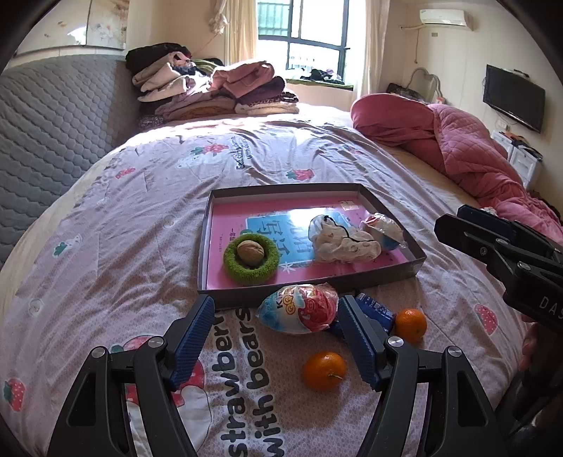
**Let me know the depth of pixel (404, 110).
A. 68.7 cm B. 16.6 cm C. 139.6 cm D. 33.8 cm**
A. 68.7 cm

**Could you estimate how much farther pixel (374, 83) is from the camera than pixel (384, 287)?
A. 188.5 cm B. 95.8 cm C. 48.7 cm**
A. 188.5 cm

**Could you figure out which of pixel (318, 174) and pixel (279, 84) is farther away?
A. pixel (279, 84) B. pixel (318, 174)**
A. pixel (279, 84)

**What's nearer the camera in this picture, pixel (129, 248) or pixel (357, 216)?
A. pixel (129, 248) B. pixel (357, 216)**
A. pixel (129, 248)

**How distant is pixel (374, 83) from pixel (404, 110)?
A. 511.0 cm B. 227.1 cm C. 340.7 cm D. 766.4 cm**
B. 227.1 cm

